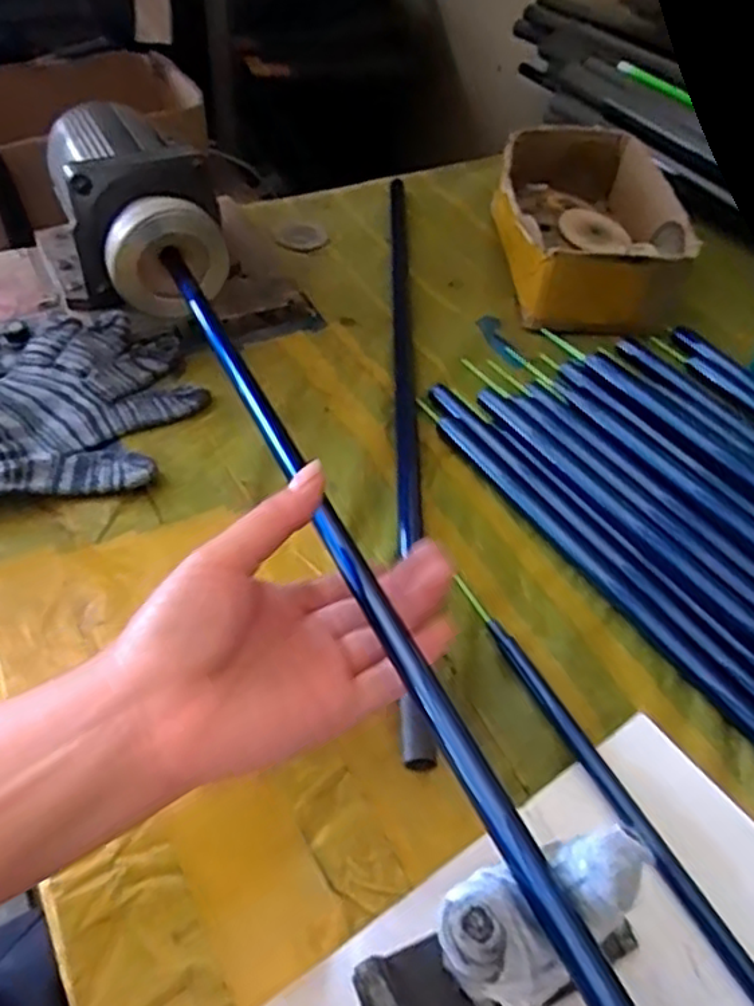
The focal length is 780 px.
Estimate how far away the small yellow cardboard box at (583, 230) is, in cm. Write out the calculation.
Endpoints: (495, 229), (694, 230)
Physical size ≈ 15.8 cm
Size in pixels = sqrt((694 - 495)^2 + (230 - 229)^2) = 199 px
Distance = focal length * physical size / size in pixels = 780 * 15.8 / 199 = 61.9 cm
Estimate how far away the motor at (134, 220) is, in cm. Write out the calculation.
Endpoints: (109, 102), (170, 321)
Physical size ≈ 15.9 cm
Size in pixels = sqrt((170 - 109)^2 + (321 - 102)^2) = 227 px
Distance = focal length * physical size / size in pixels = 780 * 15.9 / 227 = 54.6 cm
